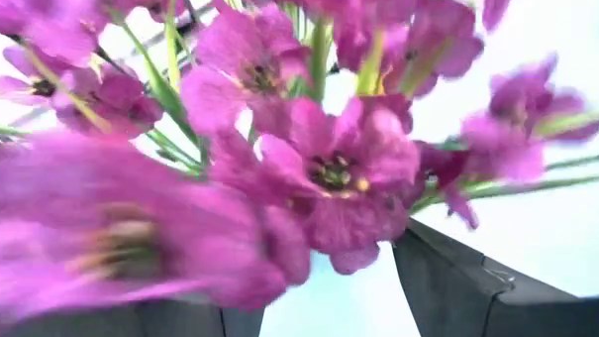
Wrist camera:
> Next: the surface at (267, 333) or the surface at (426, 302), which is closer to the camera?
the surface at (426, 302)
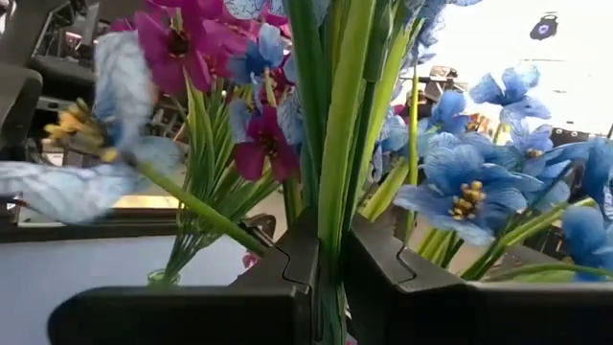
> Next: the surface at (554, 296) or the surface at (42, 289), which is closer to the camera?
the surface at (554, 296)
